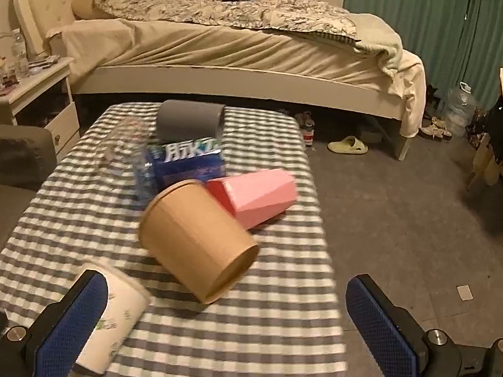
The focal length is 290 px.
Operator: Is the claim 'the bottle @ x=19, y=47 is nearer the camera than the grey cylinder @ x=180, y=121' false?
Robot: Yes
Operator: Someone meant to say 'the right one' of the bottle @ x=19, y=47 and the grey cylinder @ x=180, y=121, as the camera sees them, but said 'the left one' by mistake. Which did they intend, the bottle @ x=19, y=47 or the grey cylinder @ x=180, y=121?
Robot: The grey cylinder
Operator: If you ran a tape measure from the lens to each object, which of the grey cylinder @ x=180, y=121 or the bottle @ x=19, y=47 would give the smaller reading?
Robot: The grey cylinder
Operator: Split the photo with one vertical cut so the bottle @ x=19, y=47 and the grey cylinder @ x=180, y=121 land in different parts: is the bottle @ x=19, y=47 in the left or right part?
Robot: Left
